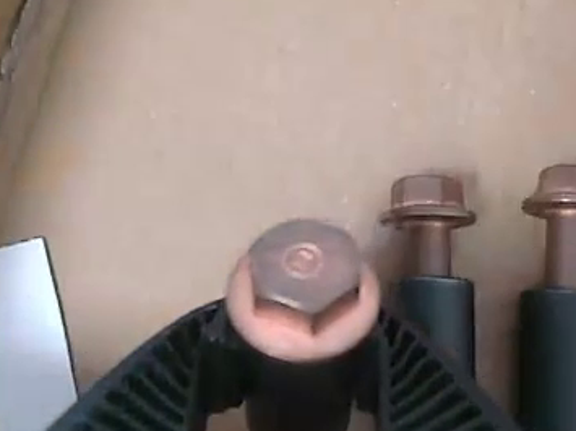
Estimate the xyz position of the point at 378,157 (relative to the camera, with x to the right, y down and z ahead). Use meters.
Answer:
(0.021, -0.014, 0.172)

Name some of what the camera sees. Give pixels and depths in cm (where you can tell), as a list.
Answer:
- sleeved bolt [302, 277]
- box [296, 2]: 17.9 cm

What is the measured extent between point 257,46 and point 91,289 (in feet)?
0.224

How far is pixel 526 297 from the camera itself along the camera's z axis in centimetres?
15.5

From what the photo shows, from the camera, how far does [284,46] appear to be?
17.7 cm

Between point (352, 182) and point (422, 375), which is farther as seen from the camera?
point (352, 182)

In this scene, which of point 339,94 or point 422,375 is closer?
point 422,375

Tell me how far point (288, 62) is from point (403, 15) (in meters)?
0.031

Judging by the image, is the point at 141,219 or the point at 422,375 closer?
the point at 422,375

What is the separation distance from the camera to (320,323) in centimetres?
10.5

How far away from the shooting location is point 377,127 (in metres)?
0.173

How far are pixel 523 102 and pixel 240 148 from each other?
0.070 meters

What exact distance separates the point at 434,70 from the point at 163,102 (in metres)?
0.066

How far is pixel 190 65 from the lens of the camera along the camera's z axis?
0.576 feet

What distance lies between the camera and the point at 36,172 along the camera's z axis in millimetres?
169

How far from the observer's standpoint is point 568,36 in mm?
179

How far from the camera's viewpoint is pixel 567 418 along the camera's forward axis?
5.70 inches

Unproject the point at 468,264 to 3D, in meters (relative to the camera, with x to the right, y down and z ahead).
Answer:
(0.041, 0.011, 0.166)
